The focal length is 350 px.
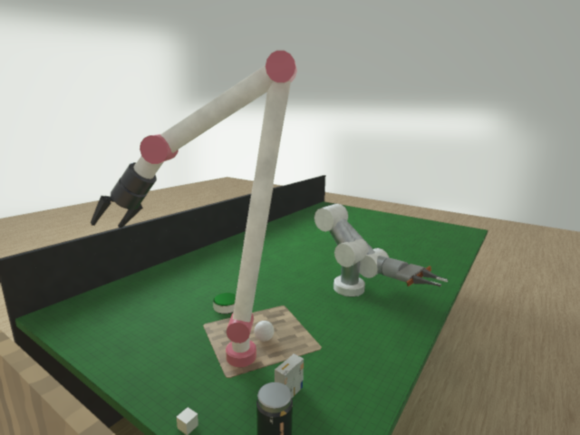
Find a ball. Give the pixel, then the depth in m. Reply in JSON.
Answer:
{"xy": [264, 331], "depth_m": 0.988}

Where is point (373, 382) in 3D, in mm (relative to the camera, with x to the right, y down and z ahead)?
(206, 407, 870)

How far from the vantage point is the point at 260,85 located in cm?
72.2

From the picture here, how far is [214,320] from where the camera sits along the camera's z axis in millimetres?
1116

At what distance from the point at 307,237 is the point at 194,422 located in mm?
1220

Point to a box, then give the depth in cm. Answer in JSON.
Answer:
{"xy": [291, 373], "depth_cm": 79.4}

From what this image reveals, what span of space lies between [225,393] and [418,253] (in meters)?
1.182

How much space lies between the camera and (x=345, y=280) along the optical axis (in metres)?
1.289

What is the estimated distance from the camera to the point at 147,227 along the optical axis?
143.4cm

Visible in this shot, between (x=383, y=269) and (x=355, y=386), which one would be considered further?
(x=383, y=269)

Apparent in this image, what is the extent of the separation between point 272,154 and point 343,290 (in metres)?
0.688

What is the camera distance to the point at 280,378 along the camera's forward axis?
784 millimetres

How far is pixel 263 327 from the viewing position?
3.256 feet

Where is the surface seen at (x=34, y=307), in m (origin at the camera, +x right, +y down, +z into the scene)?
(-0.825, 0.292, 1.142)

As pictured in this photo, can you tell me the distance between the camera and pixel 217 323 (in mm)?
1093

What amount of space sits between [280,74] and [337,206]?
2.231 feet

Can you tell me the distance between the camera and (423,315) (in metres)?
1.166

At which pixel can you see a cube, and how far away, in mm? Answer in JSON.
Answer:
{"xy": [187, 420], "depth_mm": 717}

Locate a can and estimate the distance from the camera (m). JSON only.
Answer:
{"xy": [224, 303], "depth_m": 1.150}

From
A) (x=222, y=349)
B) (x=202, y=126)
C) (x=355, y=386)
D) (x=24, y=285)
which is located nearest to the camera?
(x=202, y=126)

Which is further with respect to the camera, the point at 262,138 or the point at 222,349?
the point at 222,349
